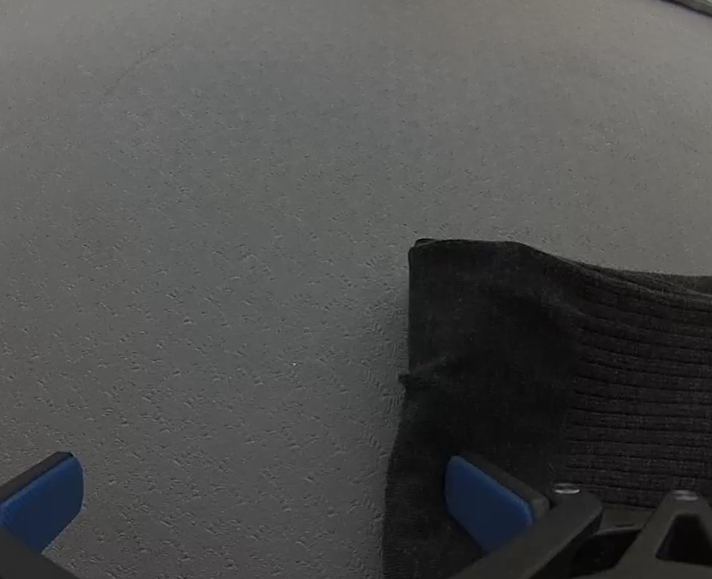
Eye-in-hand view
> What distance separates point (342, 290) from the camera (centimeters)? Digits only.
19.5
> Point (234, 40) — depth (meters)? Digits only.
0.274
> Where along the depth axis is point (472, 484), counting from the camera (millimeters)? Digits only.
123
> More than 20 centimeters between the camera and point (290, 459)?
No.
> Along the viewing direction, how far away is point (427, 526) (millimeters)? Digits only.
143
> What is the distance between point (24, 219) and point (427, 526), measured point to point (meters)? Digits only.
0.199
